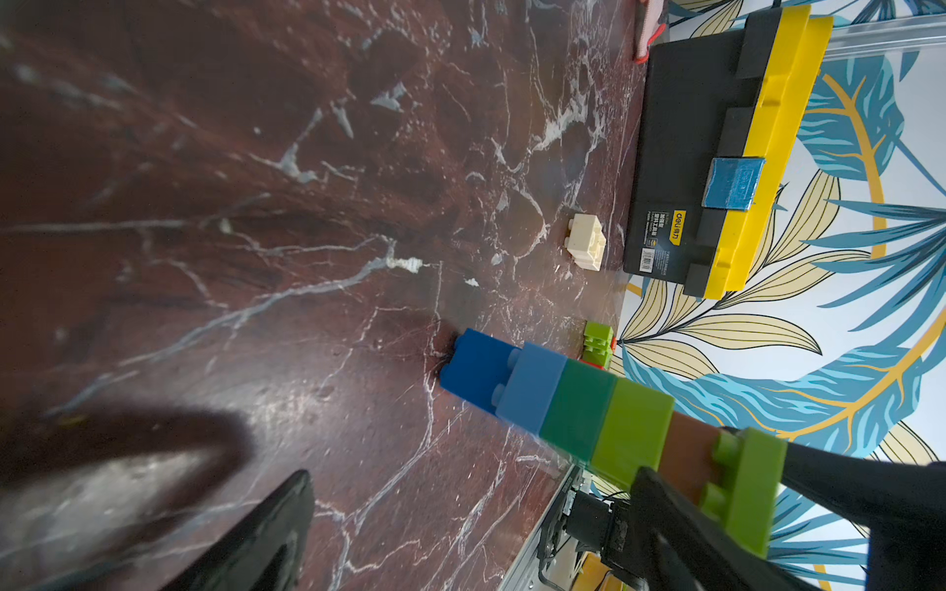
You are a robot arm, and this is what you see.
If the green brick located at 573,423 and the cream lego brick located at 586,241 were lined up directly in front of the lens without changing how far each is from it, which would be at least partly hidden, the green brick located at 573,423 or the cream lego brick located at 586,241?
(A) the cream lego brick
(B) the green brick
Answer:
A
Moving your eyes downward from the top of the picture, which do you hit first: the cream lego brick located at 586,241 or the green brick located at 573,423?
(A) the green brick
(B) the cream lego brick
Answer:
B
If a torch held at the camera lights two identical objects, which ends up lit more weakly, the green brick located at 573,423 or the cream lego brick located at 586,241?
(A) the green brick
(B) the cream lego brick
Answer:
B
